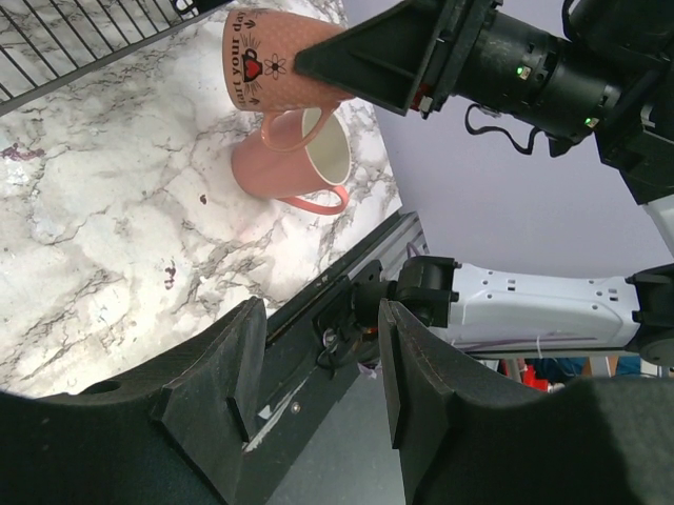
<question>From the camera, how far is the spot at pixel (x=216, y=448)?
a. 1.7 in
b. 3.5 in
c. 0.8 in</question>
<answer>b.</answer>
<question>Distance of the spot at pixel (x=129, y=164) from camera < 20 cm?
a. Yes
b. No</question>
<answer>b.</answer>
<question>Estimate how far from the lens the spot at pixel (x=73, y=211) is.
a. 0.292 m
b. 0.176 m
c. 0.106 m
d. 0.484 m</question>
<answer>a.</answer>
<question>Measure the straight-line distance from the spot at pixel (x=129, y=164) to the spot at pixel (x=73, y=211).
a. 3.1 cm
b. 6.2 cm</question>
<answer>b.</answer>
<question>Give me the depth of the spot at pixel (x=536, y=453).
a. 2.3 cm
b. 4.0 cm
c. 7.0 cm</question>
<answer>b.</answer>
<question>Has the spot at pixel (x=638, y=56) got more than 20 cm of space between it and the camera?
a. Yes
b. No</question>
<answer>a.</answer>
